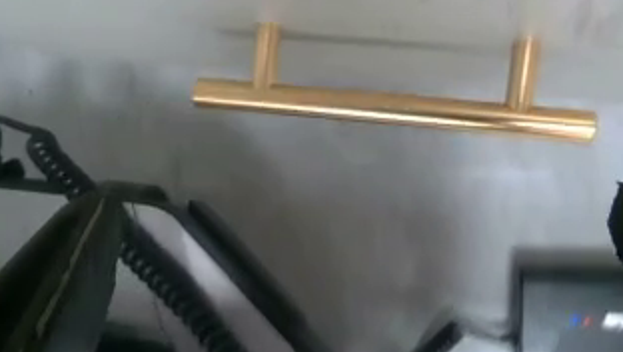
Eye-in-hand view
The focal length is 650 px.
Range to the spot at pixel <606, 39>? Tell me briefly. Somewhere near 8.6 inches.
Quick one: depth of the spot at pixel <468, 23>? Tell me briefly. I'd say 8.7 inches.
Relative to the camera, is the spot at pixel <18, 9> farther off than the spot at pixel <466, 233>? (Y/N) N
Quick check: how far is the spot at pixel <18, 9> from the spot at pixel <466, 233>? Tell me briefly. roughly 20.7 inches
